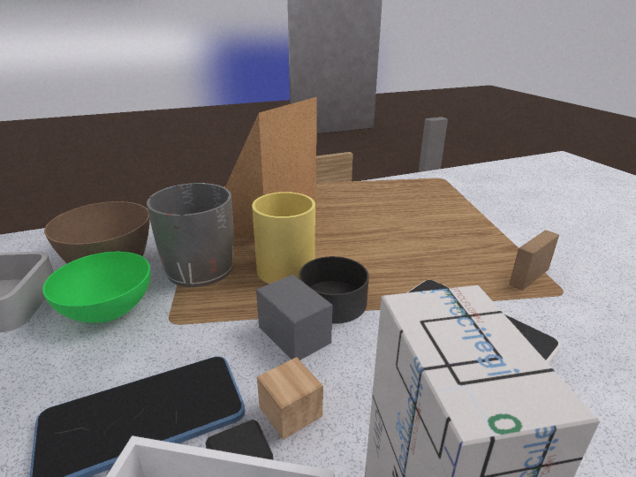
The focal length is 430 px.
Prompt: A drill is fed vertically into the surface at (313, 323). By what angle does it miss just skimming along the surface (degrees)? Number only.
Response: 0

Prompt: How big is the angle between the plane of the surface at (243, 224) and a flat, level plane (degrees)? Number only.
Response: 90

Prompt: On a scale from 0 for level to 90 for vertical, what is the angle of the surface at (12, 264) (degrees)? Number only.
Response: 90

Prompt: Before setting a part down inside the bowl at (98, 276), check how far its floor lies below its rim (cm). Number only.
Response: 3.6

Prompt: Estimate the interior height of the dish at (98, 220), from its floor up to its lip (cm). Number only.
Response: 4.8

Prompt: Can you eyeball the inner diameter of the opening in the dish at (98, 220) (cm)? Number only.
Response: 10.9

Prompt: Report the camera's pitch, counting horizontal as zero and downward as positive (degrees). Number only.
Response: 29

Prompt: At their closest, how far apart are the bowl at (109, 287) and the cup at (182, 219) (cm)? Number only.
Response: 1.7

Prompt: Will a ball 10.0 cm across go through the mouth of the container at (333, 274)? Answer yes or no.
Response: no

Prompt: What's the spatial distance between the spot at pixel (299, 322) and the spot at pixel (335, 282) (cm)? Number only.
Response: 12.8

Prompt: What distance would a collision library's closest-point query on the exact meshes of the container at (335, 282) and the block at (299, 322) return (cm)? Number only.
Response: 0.6

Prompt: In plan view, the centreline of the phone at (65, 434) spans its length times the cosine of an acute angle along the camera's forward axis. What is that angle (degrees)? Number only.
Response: 64

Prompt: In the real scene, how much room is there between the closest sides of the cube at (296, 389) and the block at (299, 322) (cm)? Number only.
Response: 2.6

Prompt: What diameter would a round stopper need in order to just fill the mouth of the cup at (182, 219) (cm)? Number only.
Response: 8.3

